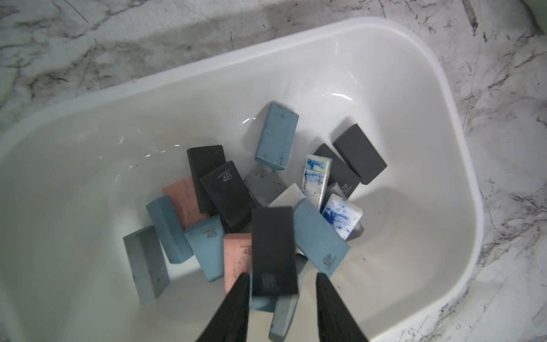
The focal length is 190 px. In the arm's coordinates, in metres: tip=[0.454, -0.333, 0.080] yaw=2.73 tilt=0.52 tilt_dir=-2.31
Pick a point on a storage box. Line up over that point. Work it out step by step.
Storage box: pixel (399, 103)
Going straight down, the gripper lands at: (265, 241)
Offset right in the image ≈ 0.092 m
Offset up in the image ≈ 0.098 m
Image right, in the arm's axes = (cos(yaw), sin(yaw)) = (cos(2.73), sin(2.73)) = (-0.916, 0.400)
Image up, in the arm's axes = (-sin(yaw), cos(yaw)) = (-0.400, -0.916)
Move = offset right × image right + offset up × image up = 0.092 × (-0.916, 0.400) + 0.098 × (-0.400, -0.916) = (-0.123, -0.053) m
Target = tip + move = (0.454, -0.333) + (-0.123, -0.053) = (0.331, -0.386) m
Length of the move = √((-0.123)² + (-0.053)²) = 0.134 m
Already lined up (within 0.02 m)? 0.134 ≥ 0.02, so no
